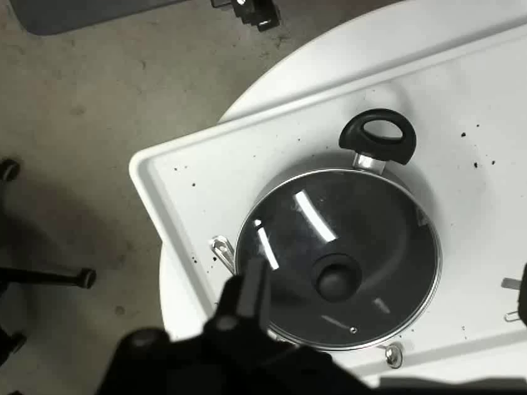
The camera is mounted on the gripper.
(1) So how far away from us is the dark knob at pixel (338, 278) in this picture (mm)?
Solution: 508 mm
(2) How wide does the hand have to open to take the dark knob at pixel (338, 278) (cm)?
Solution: 4.3 cm
